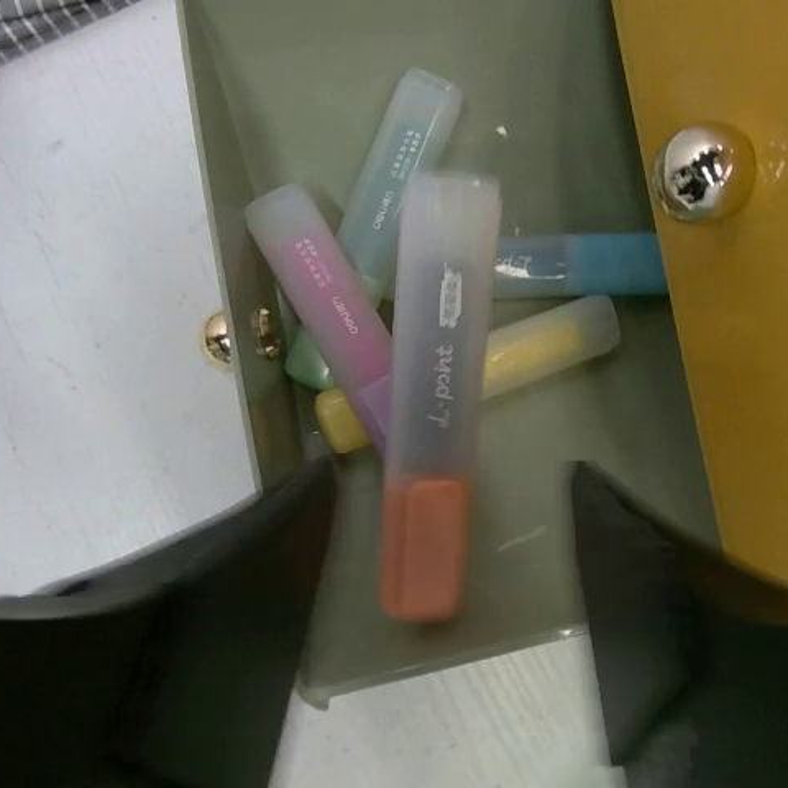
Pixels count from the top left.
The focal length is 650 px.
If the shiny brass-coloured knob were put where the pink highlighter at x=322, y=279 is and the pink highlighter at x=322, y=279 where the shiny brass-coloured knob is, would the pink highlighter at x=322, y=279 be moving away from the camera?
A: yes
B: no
B: no

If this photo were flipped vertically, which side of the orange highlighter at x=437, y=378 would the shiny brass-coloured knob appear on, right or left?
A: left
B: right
B: right

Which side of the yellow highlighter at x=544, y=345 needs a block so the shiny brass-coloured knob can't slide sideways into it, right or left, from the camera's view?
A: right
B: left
A: right

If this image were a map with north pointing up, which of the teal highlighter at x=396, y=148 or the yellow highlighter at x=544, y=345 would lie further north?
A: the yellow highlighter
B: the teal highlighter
B: the teal highlighter

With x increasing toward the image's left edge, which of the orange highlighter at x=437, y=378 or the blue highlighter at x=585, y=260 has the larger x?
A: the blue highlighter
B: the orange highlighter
B: the orange highlighter

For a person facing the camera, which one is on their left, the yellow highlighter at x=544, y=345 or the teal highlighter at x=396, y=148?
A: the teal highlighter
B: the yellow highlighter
B: the yellow highlighter

